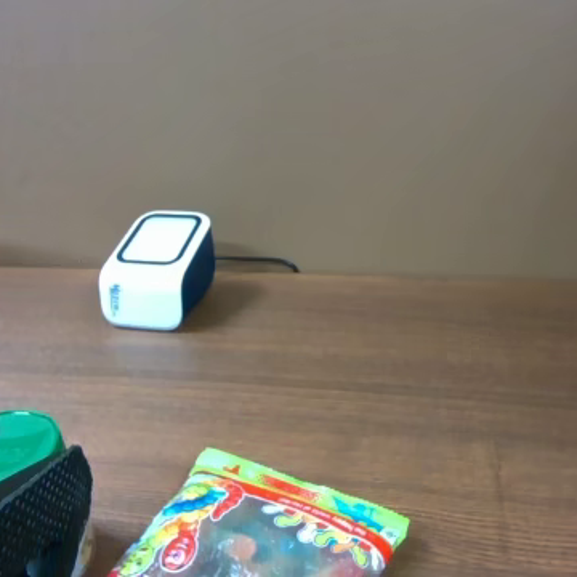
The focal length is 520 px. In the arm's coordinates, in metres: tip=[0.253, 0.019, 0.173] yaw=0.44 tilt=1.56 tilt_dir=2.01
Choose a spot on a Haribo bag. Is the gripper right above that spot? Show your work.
Haribo bag: pixel (265, 529)
Where the gripper would land: below the picture
Gap right in the picture ≈ -0.040 m
Gap up in the picture ≈ 0.113 m
Picture right, in the arm's axes = (cos(yaw), sin(yaw)) = (cos(0.44), sin(0.44)) = (0.905, 0.426)
Picture up, in the arm's axes = (-sin(yaw), cos(yaw)) = (-0.426, 0.905)
Move = gap right · picture right + gap up · picture up = -0.040 · (0.905, 0.426) + 0.113 · (-0.426, 0.905) = (-0.084, 0.085) m
Target = tip + move = (0.253, 0.019) + (-0.084, 0.085) = (0.169, 0.104) m
Length of the move = √((-0.084)² + 0.085²) = 0.120 m
Lined up (within 0.02 m)? 0.120 ≥ 0.02, so no
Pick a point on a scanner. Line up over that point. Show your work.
Scanner: pixel (159, 268)
Where the gripper would land: below the picture
Gap right in the picture ≈ -0.180 m
Gap up in the picture ≈ 0.393 m
Picture right, in the arm's axes = (cos(yaw), sin(yaw)) = (cos(0.44), sin(0.44)) = (0.905, 0.426)
Picture up, in the arm's axes = (-sin(yaw), cos(yaw)) = (-0.426, 0.905)
Move = gap right · picture right + gap up · picture up = -0.180 · (0.905, 0.426) + 0.393 · (-0.426, 0.905) = (-0.330, 0.279) m
Target = tip + move = (0.253, 0.019) + (-0.330, 0.279) = (-0.077, 0.298) m
Length of the move = √((-0.330)² + 0.279²) = 0.432 m
Lined up before moving (within 0.02 m)? 0.432 ≥ 0.02, so no
